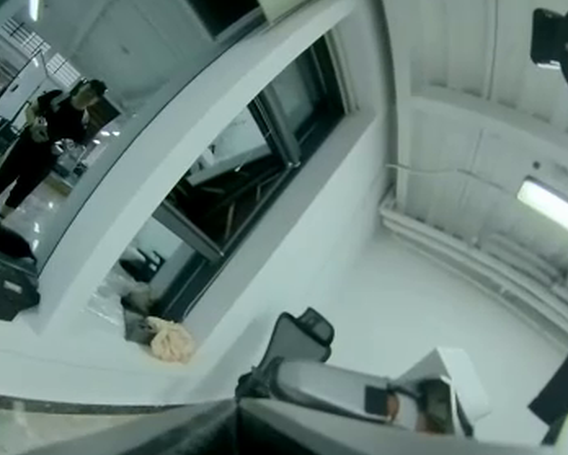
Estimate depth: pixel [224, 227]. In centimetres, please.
It's 148.2 cm away.

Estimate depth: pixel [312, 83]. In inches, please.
It's roughly 66.9 in from the lens.

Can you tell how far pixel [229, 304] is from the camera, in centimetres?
Roughly 124.6 cm from the viewpoint.

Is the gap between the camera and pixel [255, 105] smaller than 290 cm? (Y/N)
Y

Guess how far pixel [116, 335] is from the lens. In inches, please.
Approximately 33.0 in.

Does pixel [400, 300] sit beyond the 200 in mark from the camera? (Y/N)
N

